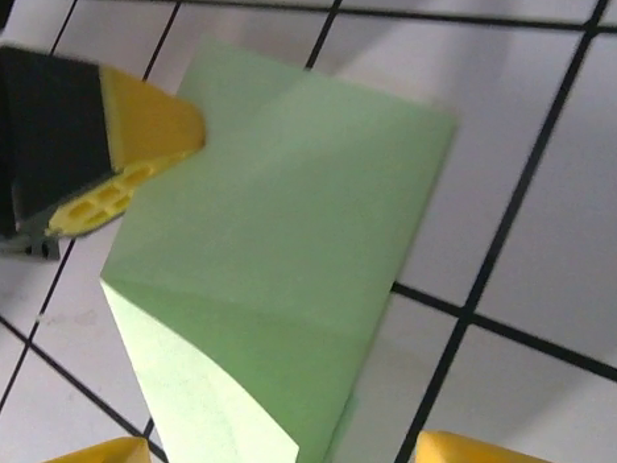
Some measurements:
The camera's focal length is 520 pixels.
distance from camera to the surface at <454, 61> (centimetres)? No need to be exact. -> The depth is 20 cm.
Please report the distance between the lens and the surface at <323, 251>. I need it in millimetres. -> I'd say 186 mm.
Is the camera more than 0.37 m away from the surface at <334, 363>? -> no
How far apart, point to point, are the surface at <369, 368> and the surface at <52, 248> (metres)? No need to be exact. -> My estimate is 0.14 m.
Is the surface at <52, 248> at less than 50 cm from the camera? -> yes
